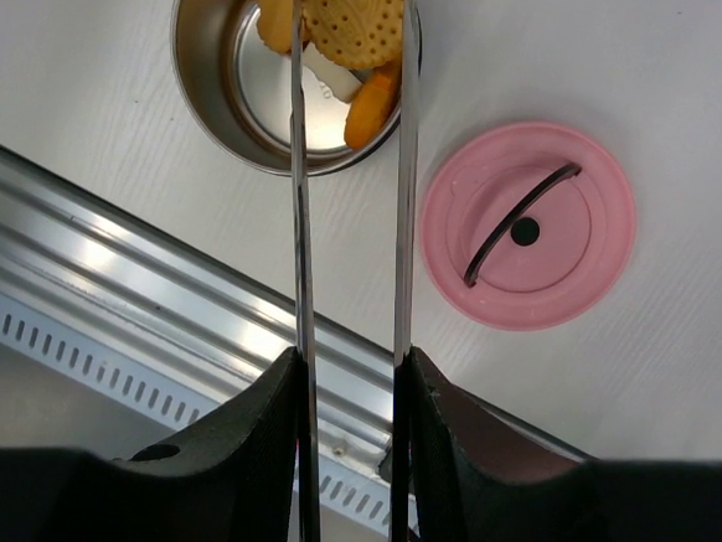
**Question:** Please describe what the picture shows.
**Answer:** A gripper reaches over a pale surface towards a round metal container holding yellow, orange and white items, with a round pink lid-like object to the right and a metal rail running diagonally below.

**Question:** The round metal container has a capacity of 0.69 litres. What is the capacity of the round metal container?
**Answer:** 0.69 litres

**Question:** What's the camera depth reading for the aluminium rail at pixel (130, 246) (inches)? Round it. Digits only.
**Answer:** 13

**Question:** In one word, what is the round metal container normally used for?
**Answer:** Storage

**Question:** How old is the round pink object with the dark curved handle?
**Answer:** The age of that object cannot be determined from the photograph.

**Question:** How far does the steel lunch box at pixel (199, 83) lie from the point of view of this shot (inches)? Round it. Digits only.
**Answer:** 10

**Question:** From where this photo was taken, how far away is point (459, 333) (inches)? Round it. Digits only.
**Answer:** 13

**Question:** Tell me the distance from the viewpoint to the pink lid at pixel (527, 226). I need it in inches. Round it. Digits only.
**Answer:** 11

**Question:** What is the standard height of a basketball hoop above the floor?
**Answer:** A standard basketball hoop stands approximately 3.05 metres above the floor.

